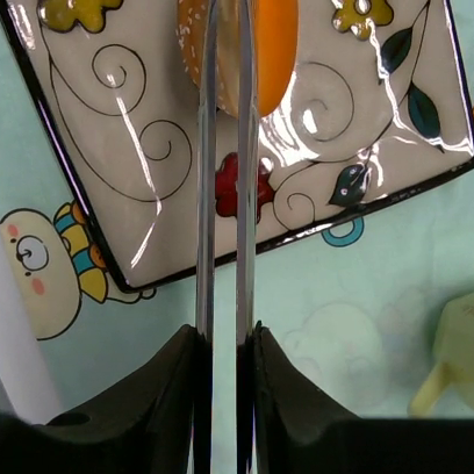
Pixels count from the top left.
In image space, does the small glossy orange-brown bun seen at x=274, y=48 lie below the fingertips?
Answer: no
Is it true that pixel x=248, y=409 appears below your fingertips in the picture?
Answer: yes
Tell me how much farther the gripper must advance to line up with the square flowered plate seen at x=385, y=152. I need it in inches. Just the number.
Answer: 5.1
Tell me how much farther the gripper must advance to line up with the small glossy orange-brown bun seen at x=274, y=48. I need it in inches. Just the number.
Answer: 4.6
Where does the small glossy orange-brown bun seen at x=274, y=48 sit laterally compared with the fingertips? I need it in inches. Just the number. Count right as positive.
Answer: +0.7
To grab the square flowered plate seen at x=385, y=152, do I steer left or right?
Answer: right
